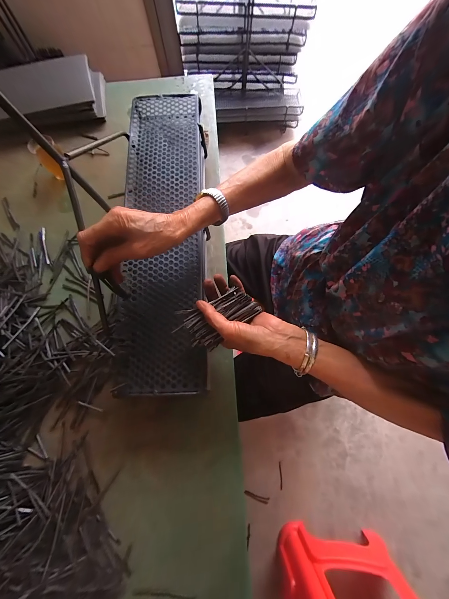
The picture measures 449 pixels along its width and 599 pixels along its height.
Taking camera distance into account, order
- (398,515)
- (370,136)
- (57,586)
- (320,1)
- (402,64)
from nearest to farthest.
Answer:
(402,64) → (370,136) → (57,586) → (398,515) → (320,1)

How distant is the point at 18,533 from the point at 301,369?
0.489 m

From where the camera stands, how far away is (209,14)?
3.608 feet

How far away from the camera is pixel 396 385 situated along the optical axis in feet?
0.905

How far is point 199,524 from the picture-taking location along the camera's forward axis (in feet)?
1.249

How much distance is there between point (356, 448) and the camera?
920 millimetres

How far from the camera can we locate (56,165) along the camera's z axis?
0.531 m

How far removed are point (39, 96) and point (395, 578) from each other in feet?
5.588

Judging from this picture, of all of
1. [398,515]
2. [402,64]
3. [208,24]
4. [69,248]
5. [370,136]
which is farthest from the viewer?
[208,24]

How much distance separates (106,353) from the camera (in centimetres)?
43.0

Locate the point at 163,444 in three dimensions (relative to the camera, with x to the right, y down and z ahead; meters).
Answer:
(-0.110, 0.262, 0.402)

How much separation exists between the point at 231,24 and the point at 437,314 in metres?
1.708

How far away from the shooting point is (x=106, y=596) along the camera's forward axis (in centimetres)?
33.5

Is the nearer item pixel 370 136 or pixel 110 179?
pixel 370 136

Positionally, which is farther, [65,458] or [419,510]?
[419,510]

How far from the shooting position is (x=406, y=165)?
20.1 cm

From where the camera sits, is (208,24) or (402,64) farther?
(208,24)

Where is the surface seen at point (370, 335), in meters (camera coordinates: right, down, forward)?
(0.174, 0.043, 0.265)

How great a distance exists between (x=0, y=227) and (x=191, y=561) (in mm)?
773

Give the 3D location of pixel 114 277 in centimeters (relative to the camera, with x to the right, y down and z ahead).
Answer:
(-16.1, -3.2, 32.4)

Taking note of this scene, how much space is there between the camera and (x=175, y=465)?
1.298 ft

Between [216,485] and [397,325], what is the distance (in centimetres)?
39.4

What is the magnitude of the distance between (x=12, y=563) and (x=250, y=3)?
195.8 cm
